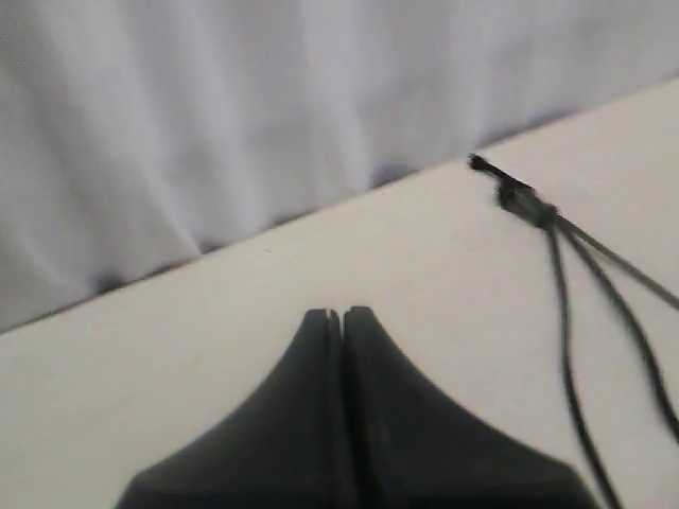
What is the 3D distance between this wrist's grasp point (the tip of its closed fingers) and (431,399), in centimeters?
4.5

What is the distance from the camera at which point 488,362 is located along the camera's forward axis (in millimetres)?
404

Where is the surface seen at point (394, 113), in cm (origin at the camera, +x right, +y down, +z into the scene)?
(5.8, -12.0, 53.5)

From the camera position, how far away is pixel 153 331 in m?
0.47

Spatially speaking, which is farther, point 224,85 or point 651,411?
point 224,85

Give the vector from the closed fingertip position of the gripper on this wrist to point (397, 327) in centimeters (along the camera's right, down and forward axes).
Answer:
(4.9, 4.9, 32.0)

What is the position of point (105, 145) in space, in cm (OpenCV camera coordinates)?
(-18.2, -6.7, 41.3)

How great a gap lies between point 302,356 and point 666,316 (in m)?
0.42

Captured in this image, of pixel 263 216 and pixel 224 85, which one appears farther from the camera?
pixel 263 216

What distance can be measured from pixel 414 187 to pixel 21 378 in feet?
1.36

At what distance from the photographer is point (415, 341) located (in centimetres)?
42.6

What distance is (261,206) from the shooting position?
535 millimetres

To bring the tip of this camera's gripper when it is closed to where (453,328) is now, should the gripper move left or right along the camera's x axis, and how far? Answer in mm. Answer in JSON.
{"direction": "right", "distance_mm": 94}

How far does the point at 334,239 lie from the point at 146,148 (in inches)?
7.81

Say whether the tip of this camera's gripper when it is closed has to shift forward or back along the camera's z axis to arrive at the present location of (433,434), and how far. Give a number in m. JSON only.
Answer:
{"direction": "back", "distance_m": 0.054}

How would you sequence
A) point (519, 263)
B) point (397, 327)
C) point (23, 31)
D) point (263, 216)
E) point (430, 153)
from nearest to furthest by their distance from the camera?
point (23, 31) < point (397, 327) < point (519, 263) < point (263, 216) < point (430, 153)

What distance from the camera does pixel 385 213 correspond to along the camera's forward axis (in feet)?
1.81

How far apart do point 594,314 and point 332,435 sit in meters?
0.41

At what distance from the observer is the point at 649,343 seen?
0.40m

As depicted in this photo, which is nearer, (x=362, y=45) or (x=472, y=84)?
(x=362, y=45)

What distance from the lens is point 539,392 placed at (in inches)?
14.98

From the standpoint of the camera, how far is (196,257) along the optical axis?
53.5cm

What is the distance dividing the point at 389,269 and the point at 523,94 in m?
0.27

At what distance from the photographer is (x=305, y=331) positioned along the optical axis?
10.3cm

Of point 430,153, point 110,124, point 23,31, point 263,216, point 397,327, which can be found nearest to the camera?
point 23,31

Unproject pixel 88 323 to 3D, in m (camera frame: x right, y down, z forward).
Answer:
(-0.230, 0.086, 0.487)

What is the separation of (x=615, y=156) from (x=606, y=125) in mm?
63
